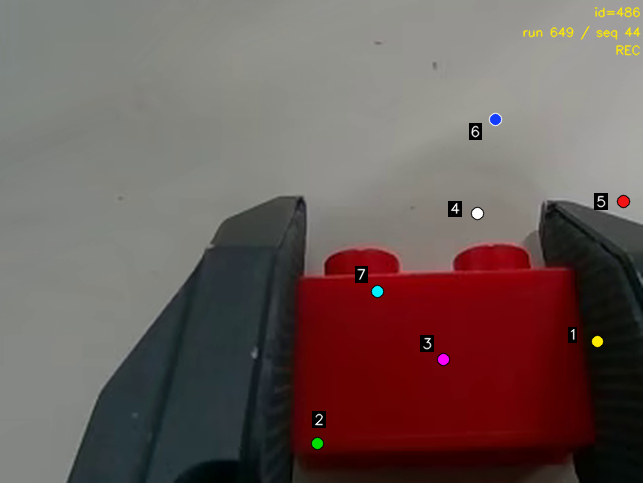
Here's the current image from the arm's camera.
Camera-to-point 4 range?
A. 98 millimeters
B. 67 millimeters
A
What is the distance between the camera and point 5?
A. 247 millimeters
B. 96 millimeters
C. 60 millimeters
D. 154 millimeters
B
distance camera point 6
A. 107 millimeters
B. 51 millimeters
A
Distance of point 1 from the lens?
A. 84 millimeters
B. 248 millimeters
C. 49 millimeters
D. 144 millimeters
A
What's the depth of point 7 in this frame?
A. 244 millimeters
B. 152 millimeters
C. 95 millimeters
C
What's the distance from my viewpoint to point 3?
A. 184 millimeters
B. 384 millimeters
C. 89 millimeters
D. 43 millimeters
C
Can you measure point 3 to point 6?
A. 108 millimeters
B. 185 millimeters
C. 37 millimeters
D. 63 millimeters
C
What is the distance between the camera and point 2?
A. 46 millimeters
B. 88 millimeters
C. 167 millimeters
B
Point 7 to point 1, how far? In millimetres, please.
26 millimeters
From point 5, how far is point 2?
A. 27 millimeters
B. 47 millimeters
B
